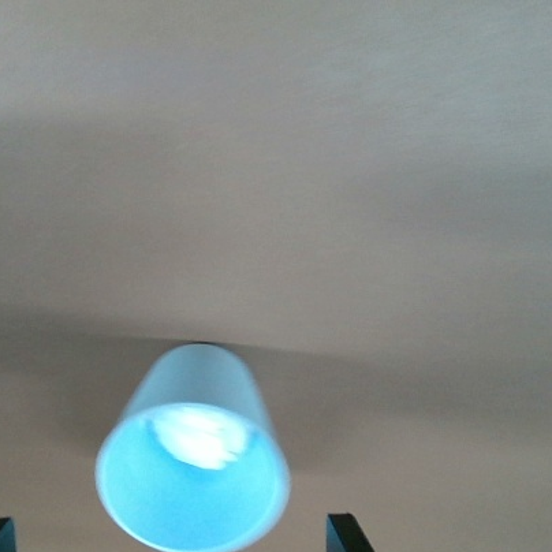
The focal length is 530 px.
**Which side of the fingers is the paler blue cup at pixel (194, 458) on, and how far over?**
Right by 0.5 cm.

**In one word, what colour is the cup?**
Blue

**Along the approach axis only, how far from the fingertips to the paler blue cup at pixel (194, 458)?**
10.1 cm.

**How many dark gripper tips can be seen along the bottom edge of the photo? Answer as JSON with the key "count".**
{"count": 2}

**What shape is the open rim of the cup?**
Round, slightly oval

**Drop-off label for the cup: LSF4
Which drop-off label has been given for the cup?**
The cup's drop-off label is LSF4.

